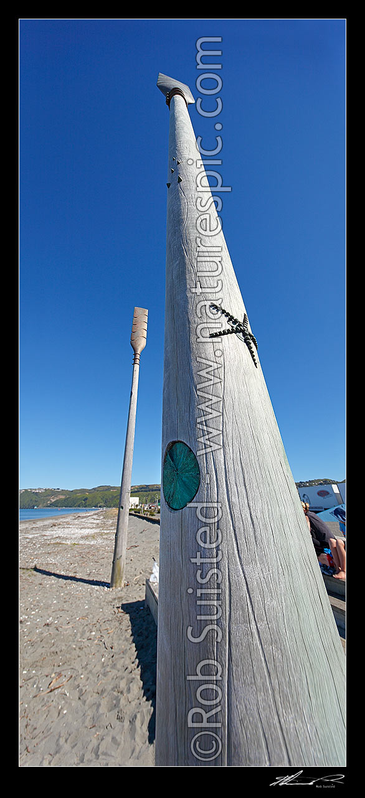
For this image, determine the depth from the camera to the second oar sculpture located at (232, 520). 2.05 metres
